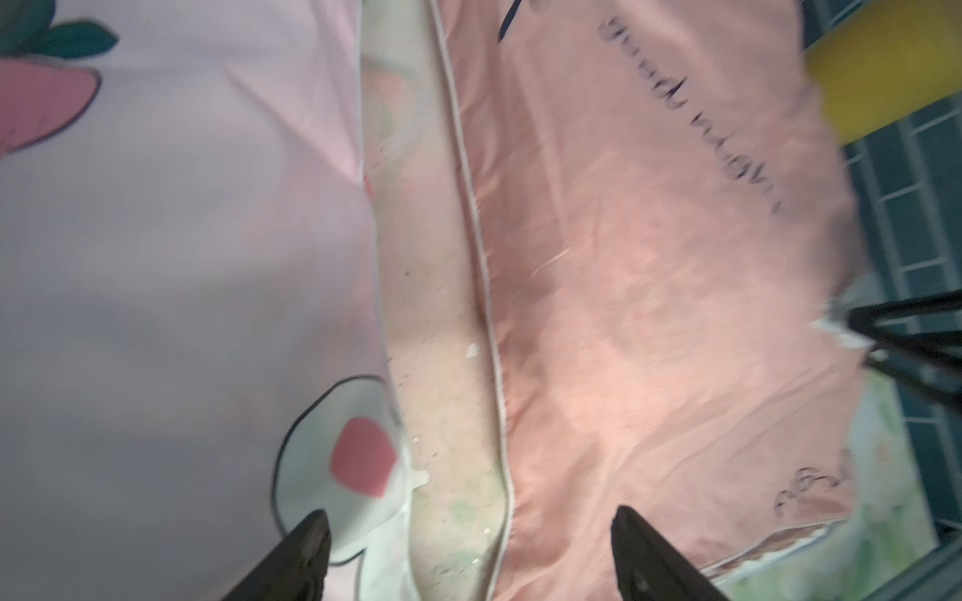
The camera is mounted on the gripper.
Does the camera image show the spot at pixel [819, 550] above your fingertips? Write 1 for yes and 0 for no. 0
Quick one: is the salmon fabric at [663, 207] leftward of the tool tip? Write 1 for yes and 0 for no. 0
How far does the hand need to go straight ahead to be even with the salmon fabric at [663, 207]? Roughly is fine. 0.15 m
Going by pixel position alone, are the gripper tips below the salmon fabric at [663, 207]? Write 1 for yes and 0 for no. 1
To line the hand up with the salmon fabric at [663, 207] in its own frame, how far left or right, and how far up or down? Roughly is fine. right: 0.12 m, up: 0.05 m
